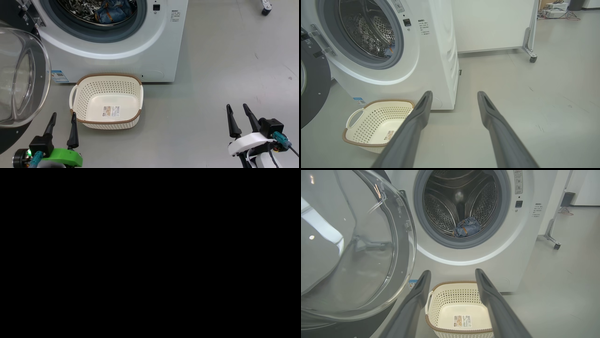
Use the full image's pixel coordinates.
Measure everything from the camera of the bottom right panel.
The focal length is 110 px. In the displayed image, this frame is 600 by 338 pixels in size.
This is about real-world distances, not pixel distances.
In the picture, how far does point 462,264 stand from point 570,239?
1.397 meters

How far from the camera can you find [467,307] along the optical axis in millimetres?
575

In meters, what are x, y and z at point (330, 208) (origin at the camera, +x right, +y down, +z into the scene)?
(-0.202, -0.086, 0.177)

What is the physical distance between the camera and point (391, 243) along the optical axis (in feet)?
1.059

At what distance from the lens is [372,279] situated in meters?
0.263

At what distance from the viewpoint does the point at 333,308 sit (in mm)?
177

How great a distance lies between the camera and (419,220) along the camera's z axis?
1.417 feet

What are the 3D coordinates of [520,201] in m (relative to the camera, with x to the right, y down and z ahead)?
(0.237, -0.201, 0.381)

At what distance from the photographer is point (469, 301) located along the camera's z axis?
1.916 feet

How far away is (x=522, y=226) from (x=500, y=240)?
92mm

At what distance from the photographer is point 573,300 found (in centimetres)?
56.9

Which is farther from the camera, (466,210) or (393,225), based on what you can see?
(466,210)

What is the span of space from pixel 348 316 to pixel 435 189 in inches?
28.90

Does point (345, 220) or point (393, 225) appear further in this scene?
point (393, 225)

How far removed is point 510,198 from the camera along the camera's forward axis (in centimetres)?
38.0

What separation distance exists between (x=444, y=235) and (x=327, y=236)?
361mm

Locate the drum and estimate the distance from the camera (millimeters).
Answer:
[444,212], 748 millimeters

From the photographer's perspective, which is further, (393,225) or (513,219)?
(513,219)
